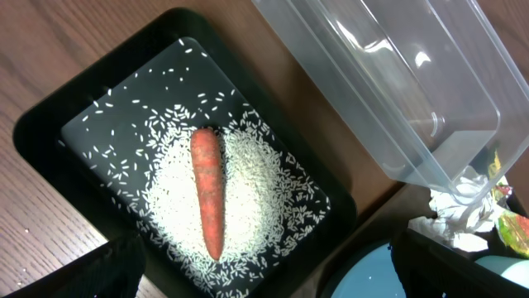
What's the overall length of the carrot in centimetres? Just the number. 12.9
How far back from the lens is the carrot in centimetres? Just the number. 25.3
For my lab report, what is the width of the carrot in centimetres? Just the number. 2.4
